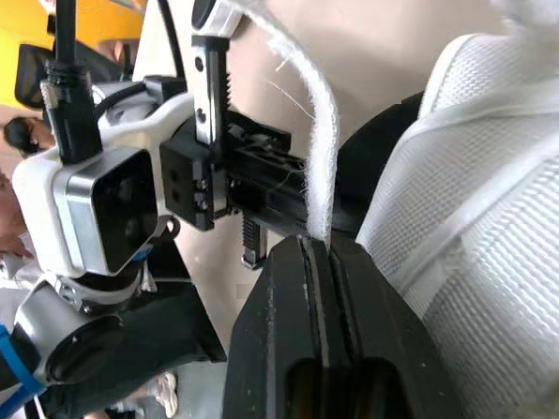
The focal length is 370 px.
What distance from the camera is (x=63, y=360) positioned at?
0.864 ft

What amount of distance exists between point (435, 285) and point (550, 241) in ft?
0.079

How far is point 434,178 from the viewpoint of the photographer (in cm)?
9.3

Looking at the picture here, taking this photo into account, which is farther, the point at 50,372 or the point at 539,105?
the point at 50,372

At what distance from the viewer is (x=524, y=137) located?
7.7cm

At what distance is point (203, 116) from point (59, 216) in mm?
66

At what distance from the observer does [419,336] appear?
0.205ft

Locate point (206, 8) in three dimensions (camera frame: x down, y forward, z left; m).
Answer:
(-0.165, 0.299, 0.060)

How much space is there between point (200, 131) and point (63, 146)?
52 mm

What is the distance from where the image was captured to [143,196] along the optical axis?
15.2 centimetres

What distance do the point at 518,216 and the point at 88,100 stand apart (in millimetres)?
133

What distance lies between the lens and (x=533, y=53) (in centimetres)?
9.4

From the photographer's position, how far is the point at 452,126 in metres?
0.097

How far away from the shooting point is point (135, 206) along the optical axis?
0.483 feet

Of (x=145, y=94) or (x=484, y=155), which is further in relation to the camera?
(x=145, y=94)

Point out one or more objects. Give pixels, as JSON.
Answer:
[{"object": "thin white strap", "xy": [315, 143]}]

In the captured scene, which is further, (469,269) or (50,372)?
(50,372)

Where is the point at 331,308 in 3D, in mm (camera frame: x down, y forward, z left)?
(17, 64, -9)
